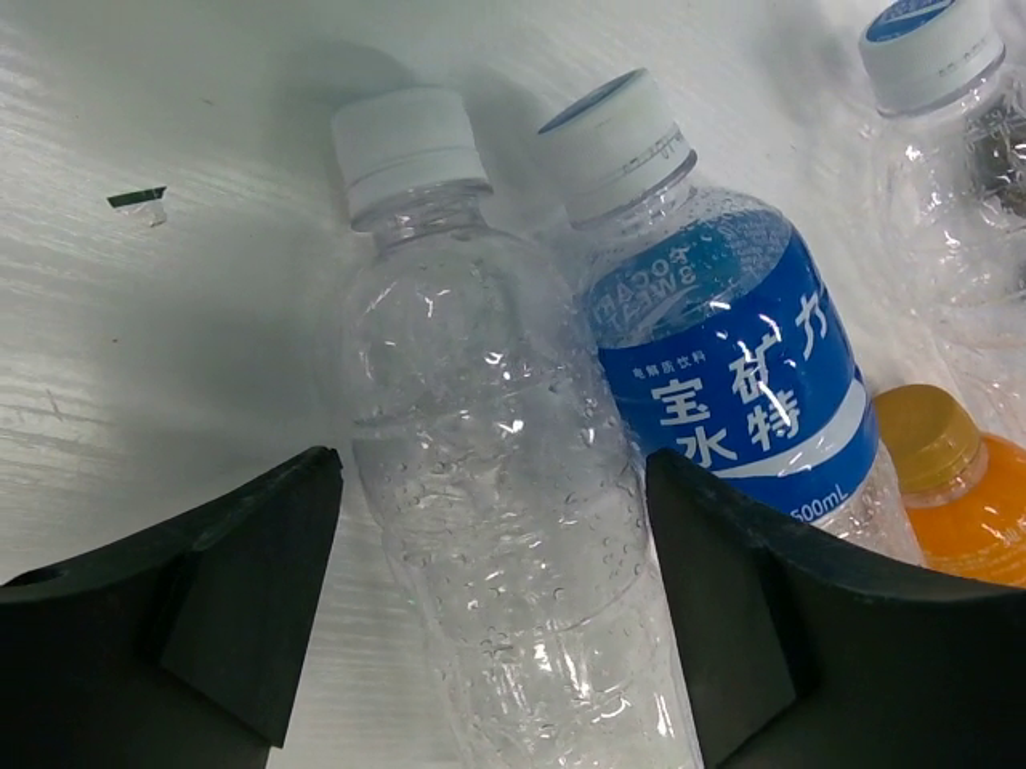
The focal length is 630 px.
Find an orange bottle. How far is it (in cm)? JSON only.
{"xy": [959, 473], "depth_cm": 22.0}
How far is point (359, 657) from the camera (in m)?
0.176
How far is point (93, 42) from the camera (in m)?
0.122
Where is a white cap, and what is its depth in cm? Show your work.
Pixel: (614, 143)
Endpoints: (585, 98), (639, 199)
Size in the image = sqrt((639 - 585)^2 + (199 - 98)^2) = 115 px
True size: about 2.5 cm
Depth = focal length * true size / size in the image = 630 * 2.5 / 115 = 13.7 cm
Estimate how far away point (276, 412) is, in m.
0.152
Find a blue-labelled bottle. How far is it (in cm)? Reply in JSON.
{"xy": [725, 351], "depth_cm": 13.2}
